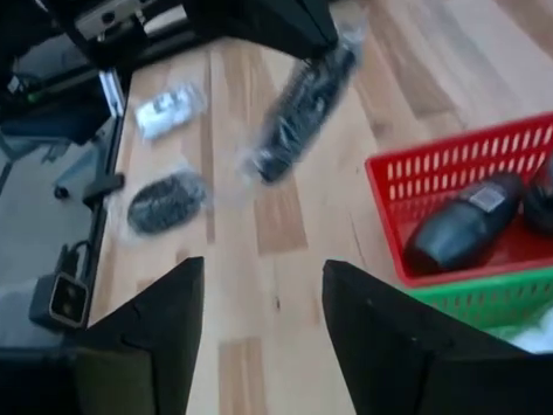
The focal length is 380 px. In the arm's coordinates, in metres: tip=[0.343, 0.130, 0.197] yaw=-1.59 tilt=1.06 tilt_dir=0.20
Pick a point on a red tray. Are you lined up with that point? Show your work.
Red tray: at (417, 175)
Going straight down, the gripper lands at: (349, 405)
Offset right in the picture: about 0.090 m
Offset up in the picture: about 0.161 m
Picture right, in the arm's axes = (cos(yaw), sin(yaw)) = (cos(-1.59), sin(-1.59)) = (-0.019, -1.000)
Picture up, in the arm's axes = (-sin(yaw), cos(yaw)) = (1.000, -0.019)
Move = offset right * picture right + offset up * picture up = 0.090 * (-0.019, -1.000) + 0.161 * (1.000, -0.019) = (0.159, -0.093) m
Goal = tip + move = (0.343, 0.130) + (0.159, -0.093) = (0.502, 0.037) m
Distance to move = sqrt(0.159^2 + (-0.093)^2) = 0.184 m
Lined up (within 0.02 m)? 0.184 >= 0.02, so no
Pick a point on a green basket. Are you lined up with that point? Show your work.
Green basket: at (492, 302)
Going straight down, the gripper lands at: (349, 405)
Offset right in the picture: about 0.101 m
Offset up in the picture: about 0.046 m
Picture right, in the arm's axes = (cos(yaw), sin(yaw)) = (cos(-1.59), sin(-1.59)) = (-0.019, -1.000)
Picture up, in the arm's axes = (-sin(yaw), cos(yaw)) = (1.000, -0.019)
Move = offset right * picture right + offset up * picture up = 0.101 * (-0.019, -1.000) + 0.046 * (1.000, -0.019) = (0.044, -0.102) m
Goal = tip + move = (0.343, 0.130) + (0.044, -0.102) = (0.387, 0.028) m
Distance to move = sqrt(0.044^2 + (-0.102)^2) = 0.111 m
Lined up (within 0.02 m)? 0.111 >= 0.02, so no
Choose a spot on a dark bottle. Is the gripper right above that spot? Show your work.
Dark bottle: at (454, 235)
Going straight down, the gripper lands at: (349, 405)
Offset right in the picture: about 0.094 m
Offset up in the picture: about 0.094 m
Picture right, in the arm's axes = (cos(yaw), sin(yaw)) = (cos(-1.59), sin(-1.59)) = (-0.019, -1.000)
Picture up, in the arm's axes = (-sin(yaw), cos(yaw)) = (1.000, -0.019)
Move = offset right * picture right + offset up * picture up = 0.094 * (-0.019, -1.000) + 0.094 * (1.000, -0.019) = (0.092, -0.096) m
Goal = tip + move = (0.343, 0.130) + (0.092, -0.096) = (0.435, 0.034) m
Distance to move = sqrt(0.092^2 + (-0.096)^2) = 0.133 m
Lined up (within 0.02 m)? 0.133 >= 0.02, so no
